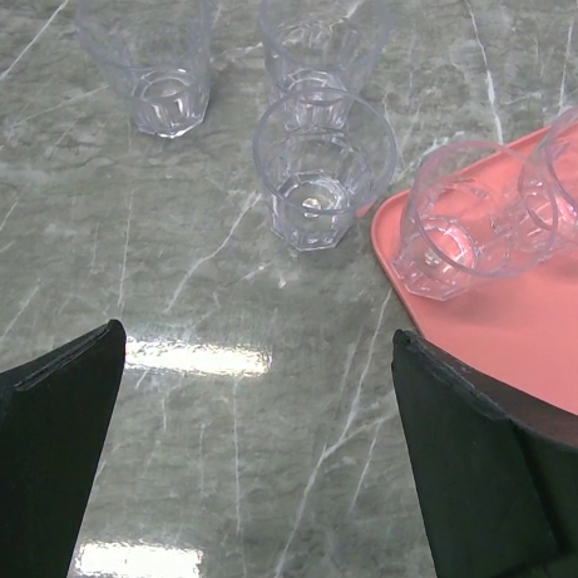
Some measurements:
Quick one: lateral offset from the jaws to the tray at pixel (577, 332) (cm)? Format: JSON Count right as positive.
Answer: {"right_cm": 21.9}
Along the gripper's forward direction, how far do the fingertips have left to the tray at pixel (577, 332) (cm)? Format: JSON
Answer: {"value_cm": 11.4}
